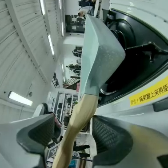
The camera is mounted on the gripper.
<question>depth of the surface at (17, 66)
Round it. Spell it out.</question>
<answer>One hundred fifty-two centimetres.</answer>
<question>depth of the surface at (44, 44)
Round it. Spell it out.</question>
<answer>Two hundred ninety-eight centimetres.</answer>
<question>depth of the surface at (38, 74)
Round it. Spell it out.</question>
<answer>Three hundred centimetres.</answer>
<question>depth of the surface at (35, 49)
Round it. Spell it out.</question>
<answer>Two hundred thirty-seven centimetres.</answer>
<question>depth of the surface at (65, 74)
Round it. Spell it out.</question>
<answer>Four hundred eighty-eight centimetres.</answer>
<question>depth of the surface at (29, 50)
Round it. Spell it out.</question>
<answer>One hundred eighty-four centimetres.</answer>
